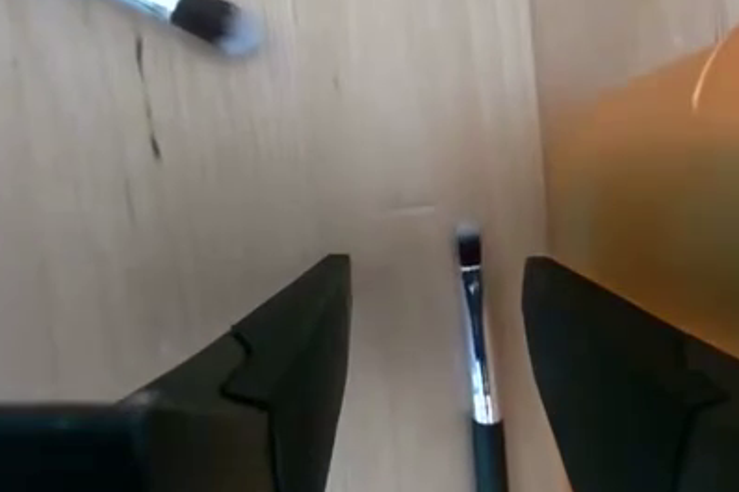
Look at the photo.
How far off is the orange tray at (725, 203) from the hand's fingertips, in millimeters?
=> Approx. 49 millimeters
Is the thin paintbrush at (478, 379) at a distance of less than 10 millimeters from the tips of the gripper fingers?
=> No
